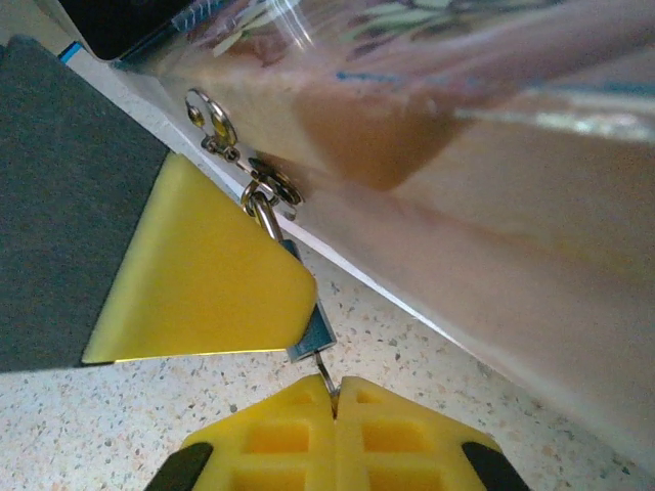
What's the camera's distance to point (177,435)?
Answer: About 17.3cm.
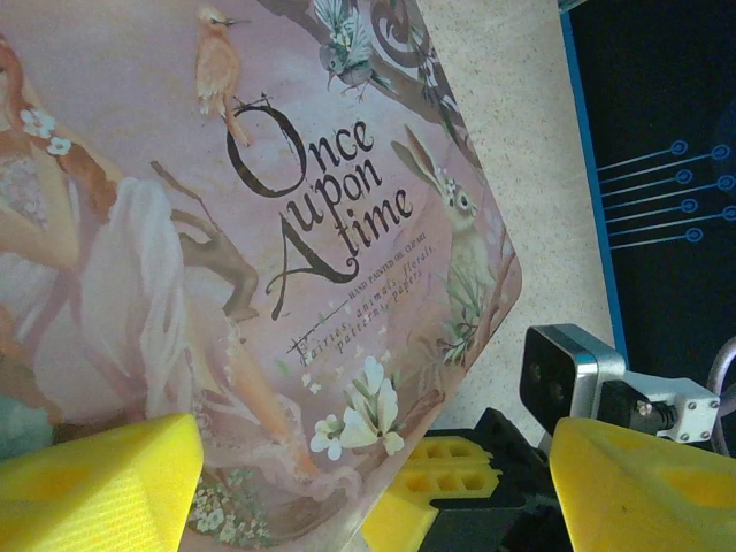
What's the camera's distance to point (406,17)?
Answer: About 18.4cm.
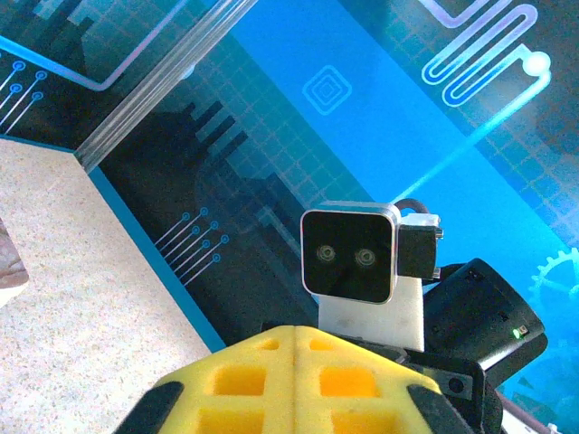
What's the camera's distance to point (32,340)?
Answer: About 40.3cm.
